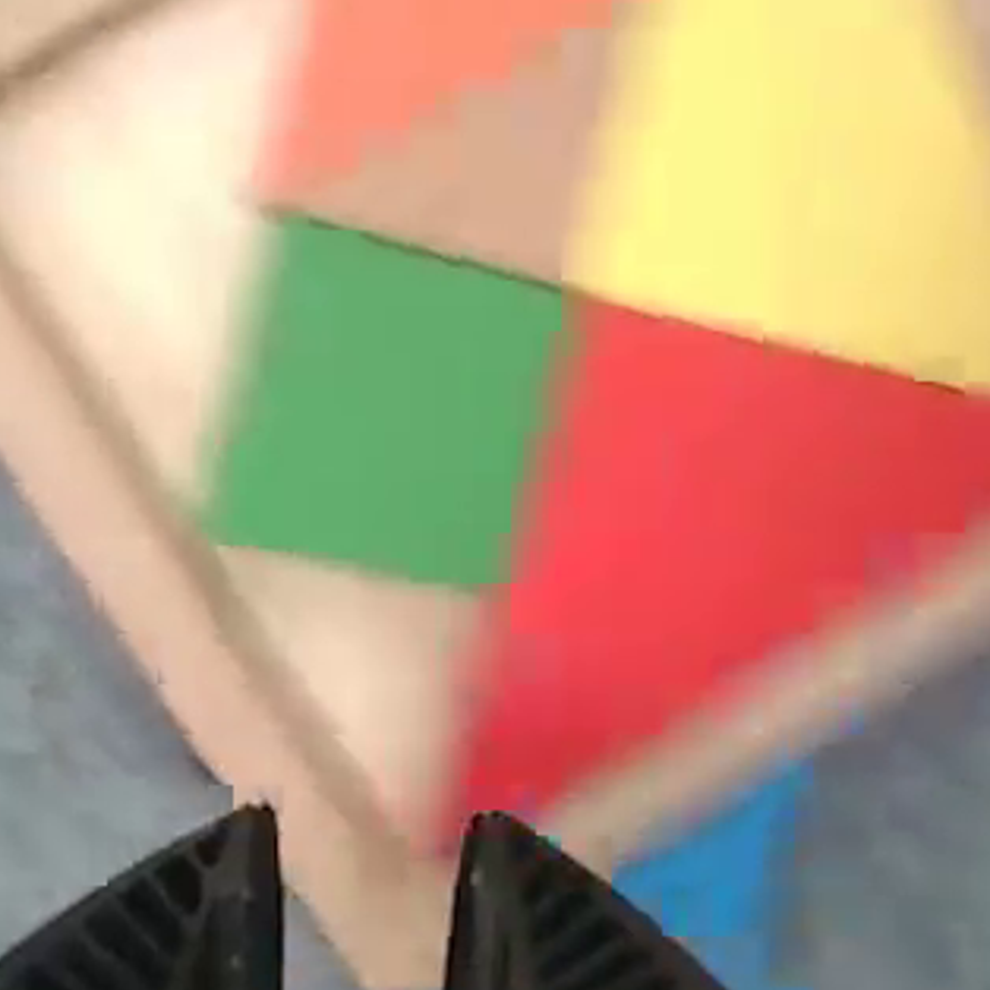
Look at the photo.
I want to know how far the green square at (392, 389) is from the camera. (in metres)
0.160
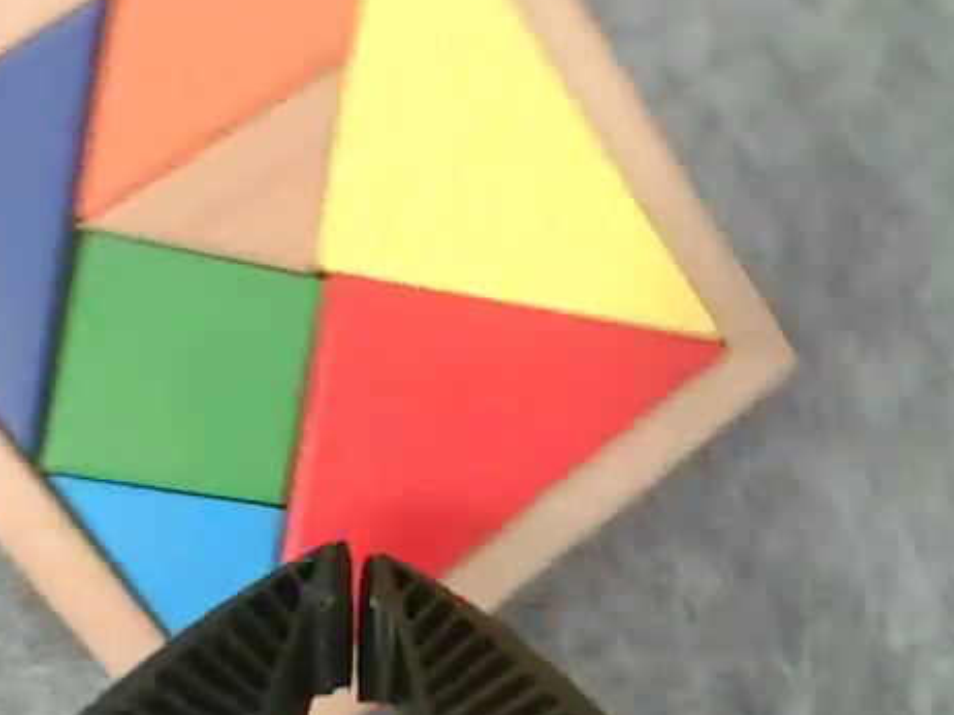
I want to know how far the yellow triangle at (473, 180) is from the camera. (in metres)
0.151
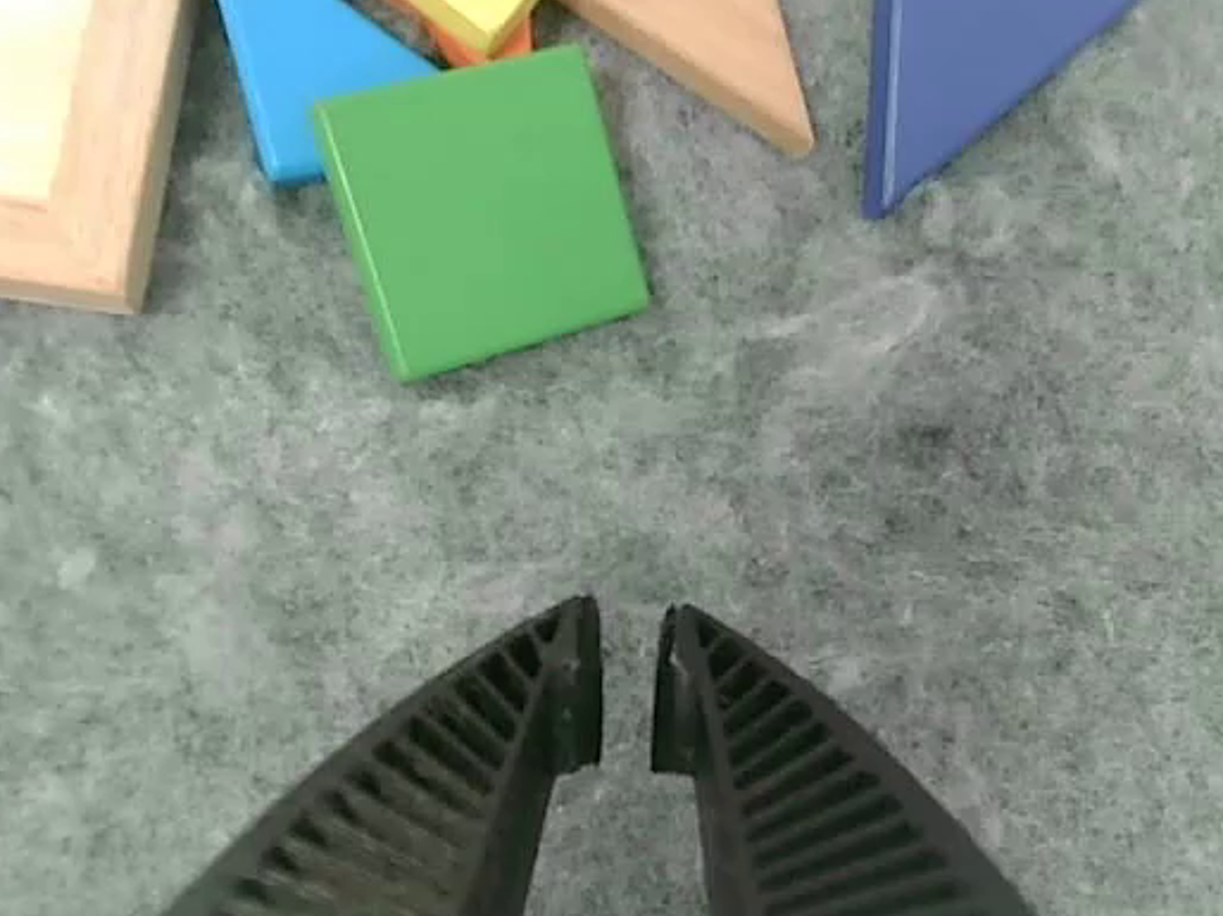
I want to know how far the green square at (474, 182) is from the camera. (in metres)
0.138
